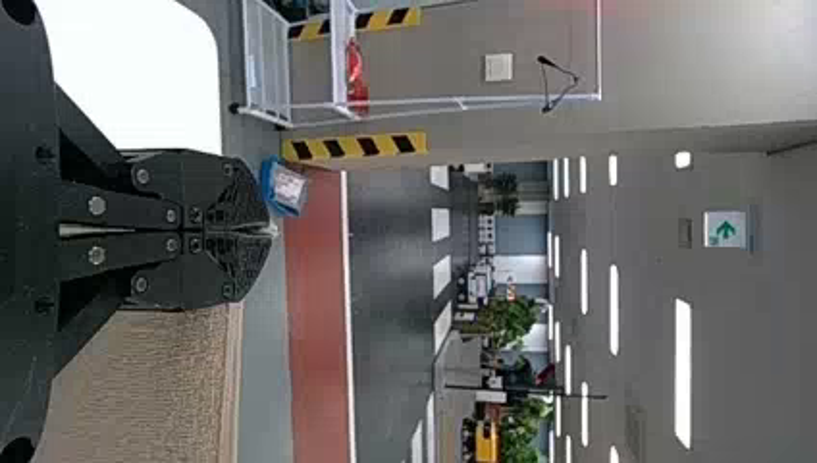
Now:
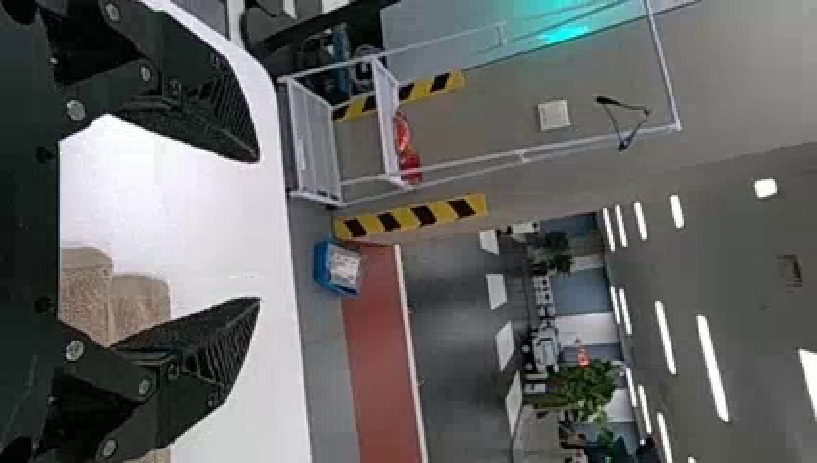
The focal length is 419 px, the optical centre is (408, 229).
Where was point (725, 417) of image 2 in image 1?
[615, 352]
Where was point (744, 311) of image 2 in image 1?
[647, 265]
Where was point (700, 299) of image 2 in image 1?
[616, 251]
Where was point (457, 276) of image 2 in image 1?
[403, 207]
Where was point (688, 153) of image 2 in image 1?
[607, 121]
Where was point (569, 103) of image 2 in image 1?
[514, 57]
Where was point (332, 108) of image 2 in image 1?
[288, 26]
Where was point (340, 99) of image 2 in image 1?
[297, 16]
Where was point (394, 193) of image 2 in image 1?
[341, 122]
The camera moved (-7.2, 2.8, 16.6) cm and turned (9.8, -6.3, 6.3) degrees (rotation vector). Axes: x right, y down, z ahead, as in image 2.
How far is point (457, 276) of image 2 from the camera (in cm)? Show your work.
In image 1: (403, 207)
Lens distortion: small
With the camera's turn undone = (403, 207) rotated by (-9.8, 6.3, -6.3) degrees = (451, 277)
Disparity in x = 451 - 457 = -6 px, too small to triangulate
Depth ~ 474.5 cm
